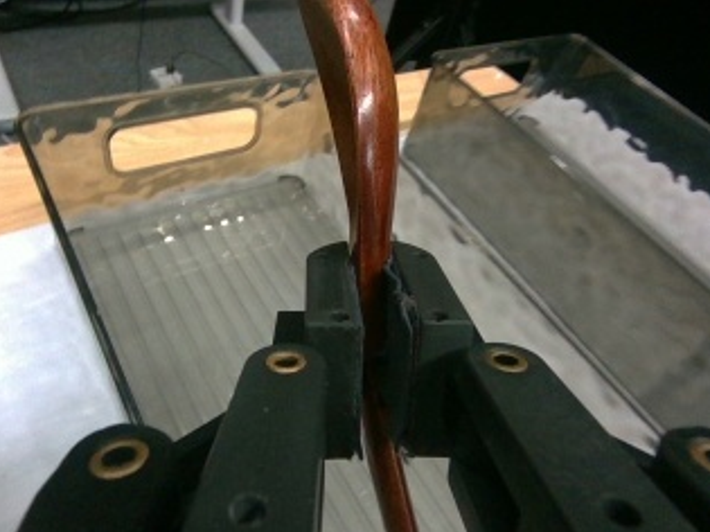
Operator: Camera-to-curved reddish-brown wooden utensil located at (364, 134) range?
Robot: 9.3 cm
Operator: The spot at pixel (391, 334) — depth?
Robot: 9.0 cm
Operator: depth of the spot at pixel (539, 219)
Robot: 29.0 cm
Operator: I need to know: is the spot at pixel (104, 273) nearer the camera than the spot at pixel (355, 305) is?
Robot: no
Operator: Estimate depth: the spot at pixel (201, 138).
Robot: 34.1 cm
